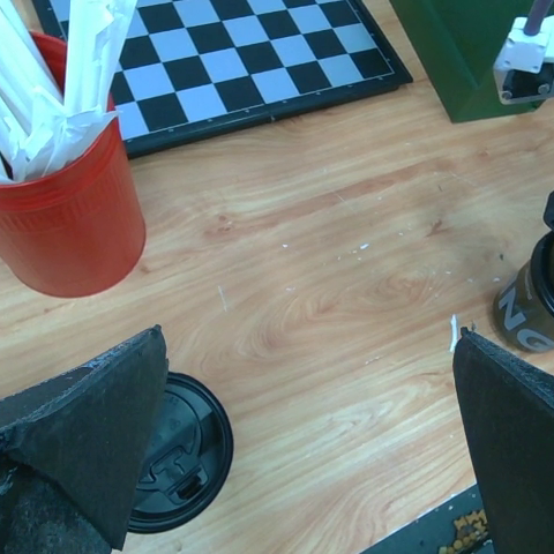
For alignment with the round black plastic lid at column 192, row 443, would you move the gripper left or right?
left

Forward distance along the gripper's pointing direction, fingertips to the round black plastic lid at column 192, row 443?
about 3.2 centimetres

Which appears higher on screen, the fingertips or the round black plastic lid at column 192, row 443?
the fingertips

